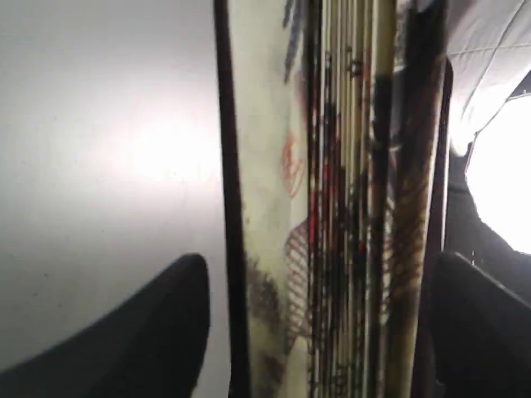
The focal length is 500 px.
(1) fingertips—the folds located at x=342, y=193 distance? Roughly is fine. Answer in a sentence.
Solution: The separation between the fingertips and the folds located at x=342, y=193 measures 0.03 m.
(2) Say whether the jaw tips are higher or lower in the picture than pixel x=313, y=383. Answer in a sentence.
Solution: In the picture, the jaw tips appear higher than pixel x=313, y=383.
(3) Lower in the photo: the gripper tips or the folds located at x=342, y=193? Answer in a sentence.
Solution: The gripper tips are lower in the photo.
